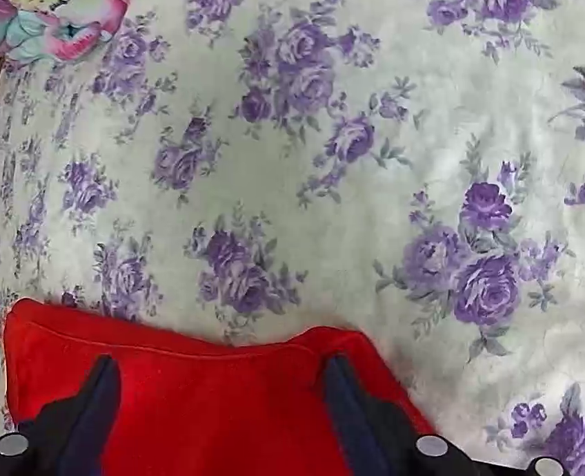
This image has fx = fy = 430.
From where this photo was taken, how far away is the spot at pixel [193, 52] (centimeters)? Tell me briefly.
That's 23.4 cm.
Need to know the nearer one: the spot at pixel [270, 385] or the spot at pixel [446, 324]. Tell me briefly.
The spot at pixel [446, 324], I think.
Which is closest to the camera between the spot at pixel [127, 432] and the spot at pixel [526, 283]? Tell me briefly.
Should be the spot at pixel [526, 283].
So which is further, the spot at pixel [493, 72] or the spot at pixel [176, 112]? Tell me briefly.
The spot at pixel [176, 112] lies farther out.
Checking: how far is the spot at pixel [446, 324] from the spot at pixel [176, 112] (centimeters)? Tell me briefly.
I'd say 18.7 cm.
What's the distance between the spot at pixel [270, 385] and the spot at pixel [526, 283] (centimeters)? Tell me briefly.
I'd say 9.6 cm.
